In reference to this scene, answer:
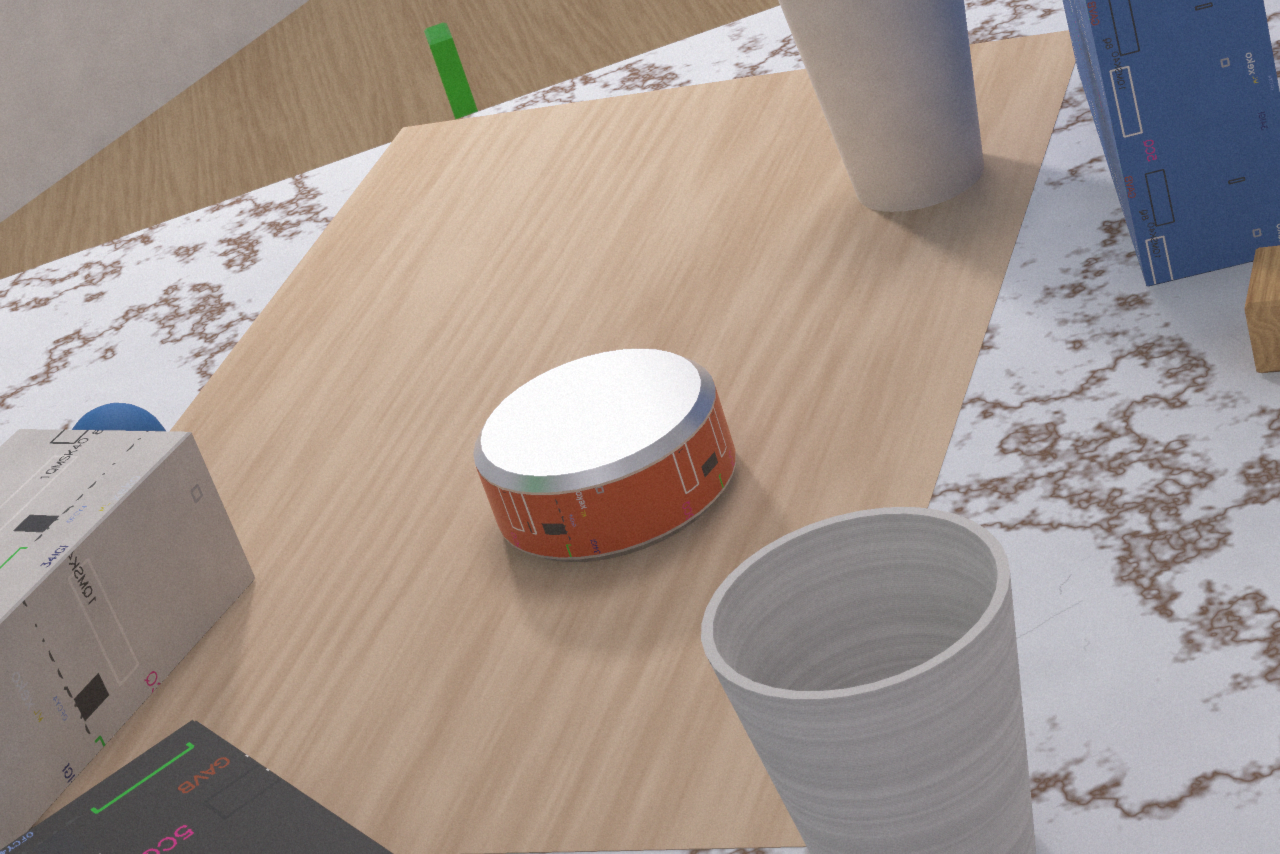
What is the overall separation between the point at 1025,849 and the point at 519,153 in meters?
0.577

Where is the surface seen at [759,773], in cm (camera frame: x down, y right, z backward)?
(9.8, 3.4, -72.2)

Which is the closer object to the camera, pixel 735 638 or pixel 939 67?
pixel 735 638

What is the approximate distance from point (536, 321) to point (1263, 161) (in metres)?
0.292

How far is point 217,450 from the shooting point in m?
0.989

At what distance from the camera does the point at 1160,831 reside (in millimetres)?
655

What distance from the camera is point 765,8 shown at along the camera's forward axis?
11.664 feet

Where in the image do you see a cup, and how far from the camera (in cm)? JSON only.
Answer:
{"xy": [905, 730], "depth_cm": 60.1}

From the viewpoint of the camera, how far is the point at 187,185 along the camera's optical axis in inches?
142.14

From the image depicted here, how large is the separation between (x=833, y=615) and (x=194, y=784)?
0.207 metres

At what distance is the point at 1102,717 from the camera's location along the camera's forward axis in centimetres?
70.0

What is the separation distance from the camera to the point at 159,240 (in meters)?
1.189

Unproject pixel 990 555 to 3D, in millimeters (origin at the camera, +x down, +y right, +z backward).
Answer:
(32, 86, -628)

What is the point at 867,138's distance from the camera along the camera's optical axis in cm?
97.9

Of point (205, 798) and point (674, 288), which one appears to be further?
point (674, 288)

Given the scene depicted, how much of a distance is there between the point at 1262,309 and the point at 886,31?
205 mm

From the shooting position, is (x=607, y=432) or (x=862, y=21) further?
(x=862, y=21)

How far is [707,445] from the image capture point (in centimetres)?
83.9
